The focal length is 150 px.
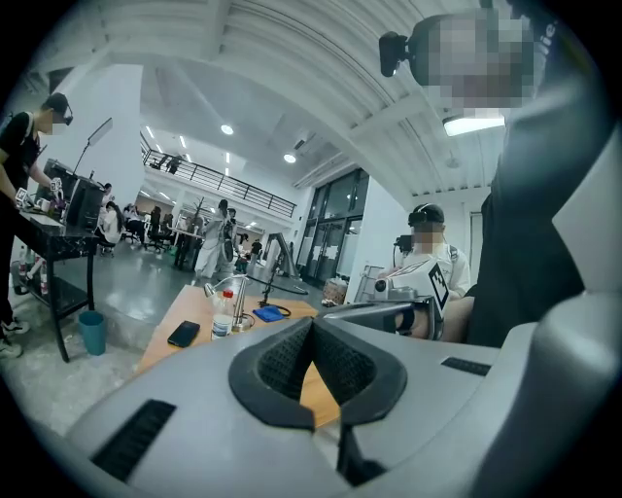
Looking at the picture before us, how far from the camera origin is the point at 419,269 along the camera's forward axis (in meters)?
0.16

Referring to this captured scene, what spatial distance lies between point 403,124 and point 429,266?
79.02 inches

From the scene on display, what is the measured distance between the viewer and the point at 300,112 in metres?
1.25

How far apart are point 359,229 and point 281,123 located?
3800 millimetres

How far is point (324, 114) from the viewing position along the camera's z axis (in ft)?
4.28

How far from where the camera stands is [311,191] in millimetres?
6079

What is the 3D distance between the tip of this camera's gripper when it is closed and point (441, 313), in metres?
0.15

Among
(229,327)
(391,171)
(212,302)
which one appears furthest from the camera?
(391,171)

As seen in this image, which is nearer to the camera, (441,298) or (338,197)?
(441,298)

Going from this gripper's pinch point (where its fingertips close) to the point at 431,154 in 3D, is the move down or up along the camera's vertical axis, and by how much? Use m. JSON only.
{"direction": "up", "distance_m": 1.311}

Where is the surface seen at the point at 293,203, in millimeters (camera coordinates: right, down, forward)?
(-772, -1932, 6253)

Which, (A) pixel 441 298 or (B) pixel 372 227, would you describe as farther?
(B) pixel 372 227

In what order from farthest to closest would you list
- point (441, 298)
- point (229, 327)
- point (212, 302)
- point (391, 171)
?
point (391, 171) > point (212, 302) > point (229, 327) > point (441, 298)

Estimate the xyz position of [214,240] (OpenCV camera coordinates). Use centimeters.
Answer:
(-178.9, -12.9, 241.1)

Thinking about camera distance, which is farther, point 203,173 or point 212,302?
point 203,173

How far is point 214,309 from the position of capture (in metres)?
0.66

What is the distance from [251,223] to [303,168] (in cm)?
301.0

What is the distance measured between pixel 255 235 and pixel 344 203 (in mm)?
3641

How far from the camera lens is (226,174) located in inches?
190.22

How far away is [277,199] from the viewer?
5912 mm

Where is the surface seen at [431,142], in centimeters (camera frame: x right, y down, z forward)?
(148.9, -130.4, 127.0)

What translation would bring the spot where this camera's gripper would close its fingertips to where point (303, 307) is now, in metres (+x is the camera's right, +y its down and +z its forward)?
(-0.073, 0.442, 1.045)

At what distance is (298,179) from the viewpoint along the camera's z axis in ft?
19.46

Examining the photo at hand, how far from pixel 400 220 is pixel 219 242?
3.62 metres

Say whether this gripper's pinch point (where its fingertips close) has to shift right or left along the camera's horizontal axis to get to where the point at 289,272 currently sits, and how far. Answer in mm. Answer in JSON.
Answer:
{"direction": "left", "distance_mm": 155}

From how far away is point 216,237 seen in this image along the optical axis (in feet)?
7.93

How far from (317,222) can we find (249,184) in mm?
3081
